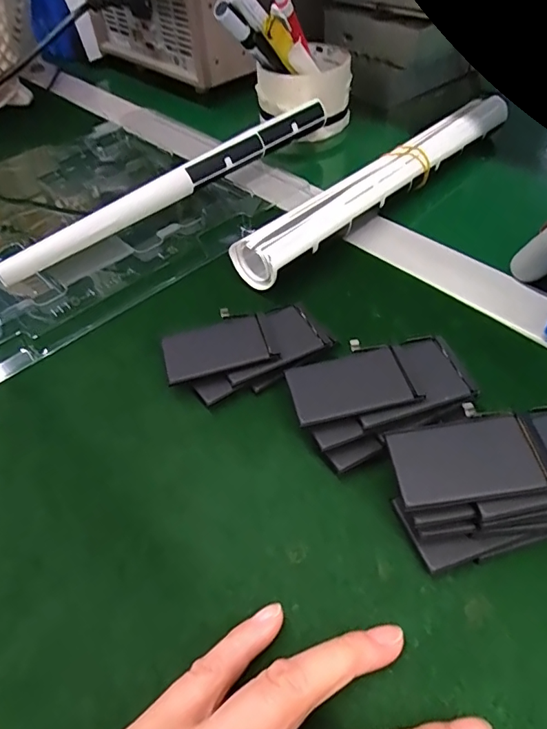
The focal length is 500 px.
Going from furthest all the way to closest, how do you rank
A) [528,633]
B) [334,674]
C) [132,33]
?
[132,33], [528,633], [334,674]

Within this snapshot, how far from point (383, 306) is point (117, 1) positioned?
18.36 inches

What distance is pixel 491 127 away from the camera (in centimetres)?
42.1

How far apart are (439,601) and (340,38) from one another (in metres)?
0.540

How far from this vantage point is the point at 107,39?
615 mm

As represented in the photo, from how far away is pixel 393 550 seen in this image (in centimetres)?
20.4

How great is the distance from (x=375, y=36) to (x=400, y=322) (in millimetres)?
346

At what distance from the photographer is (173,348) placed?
0.866 ft

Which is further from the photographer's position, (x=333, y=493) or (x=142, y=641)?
(x=333, y=493)

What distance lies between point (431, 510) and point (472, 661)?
5.3 cm

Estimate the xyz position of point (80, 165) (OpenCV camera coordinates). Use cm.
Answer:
(-17.6, -18.2, 45.5)

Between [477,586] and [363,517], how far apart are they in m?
0.050

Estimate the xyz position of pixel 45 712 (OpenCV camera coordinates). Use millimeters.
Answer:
(-80, 121, 174)

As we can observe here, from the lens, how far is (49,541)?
0.212 metres

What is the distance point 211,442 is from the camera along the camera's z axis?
0.243 meters

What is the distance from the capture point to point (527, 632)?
0.181 meters

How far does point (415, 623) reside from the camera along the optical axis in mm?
185

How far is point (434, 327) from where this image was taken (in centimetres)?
29.5

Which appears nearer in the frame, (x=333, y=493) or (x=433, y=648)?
(x=433, y=648)

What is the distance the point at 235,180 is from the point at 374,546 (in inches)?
11.92

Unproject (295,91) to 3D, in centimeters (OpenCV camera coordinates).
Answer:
(1.9, -23.2, 42.4)

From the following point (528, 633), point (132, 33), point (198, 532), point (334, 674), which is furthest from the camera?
point (132, 33)

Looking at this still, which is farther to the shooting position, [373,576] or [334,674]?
[373,576]
